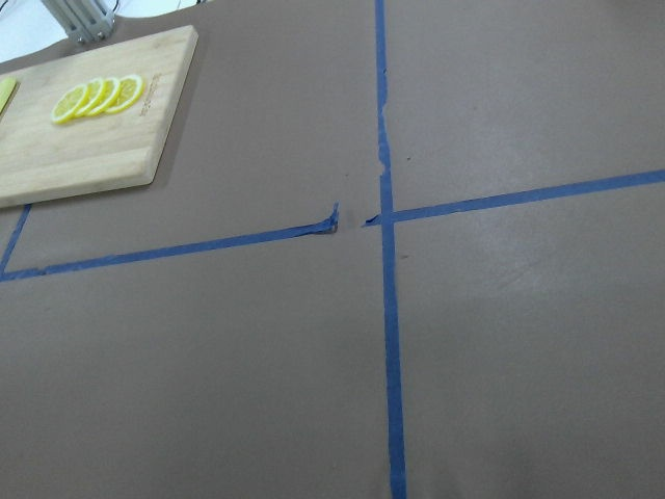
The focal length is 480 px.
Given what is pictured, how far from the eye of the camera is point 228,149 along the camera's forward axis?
48.5 cm

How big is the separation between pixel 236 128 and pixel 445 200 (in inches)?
9.43

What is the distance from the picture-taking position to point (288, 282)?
1.252ft

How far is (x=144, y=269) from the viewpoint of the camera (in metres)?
0.431

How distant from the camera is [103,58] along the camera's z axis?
616 millimetres

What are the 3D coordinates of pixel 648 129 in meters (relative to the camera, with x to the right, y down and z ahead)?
(0.239, -0.090, 0.362)

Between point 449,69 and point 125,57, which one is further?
point 125,57

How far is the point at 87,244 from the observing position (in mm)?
469

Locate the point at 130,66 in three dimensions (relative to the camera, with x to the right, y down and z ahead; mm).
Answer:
(-249, -223, 587)

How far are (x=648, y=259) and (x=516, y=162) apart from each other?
118 mm

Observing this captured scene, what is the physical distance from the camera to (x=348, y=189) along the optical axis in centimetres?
41.3

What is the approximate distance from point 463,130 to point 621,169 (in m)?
0.125

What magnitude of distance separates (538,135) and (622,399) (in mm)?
210

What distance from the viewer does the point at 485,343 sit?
313 millimetres

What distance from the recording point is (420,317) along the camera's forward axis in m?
0.335

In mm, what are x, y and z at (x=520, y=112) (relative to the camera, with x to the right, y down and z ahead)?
(157, -114, 405)

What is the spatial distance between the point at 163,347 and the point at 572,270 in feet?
1.010

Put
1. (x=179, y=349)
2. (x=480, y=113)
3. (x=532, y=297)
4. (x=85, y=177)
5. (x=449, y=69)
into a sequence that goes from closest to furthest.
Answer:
(x=532, y=297)
(x=179, y=349)
(x=480, y=113)
(x=449, y=69)
(x=85, y=177)

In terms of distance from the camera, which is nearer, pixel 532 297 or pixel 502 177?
pixel 532 297

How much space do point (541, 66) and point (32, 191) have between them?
0.524 metres

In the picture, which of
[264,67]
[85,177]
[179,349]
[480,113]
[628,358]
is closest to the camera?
[628,358]

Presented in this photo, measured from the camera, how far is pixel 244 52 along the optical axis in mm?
566

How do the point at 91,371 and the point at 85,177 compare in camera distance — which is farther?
the point at 85,177
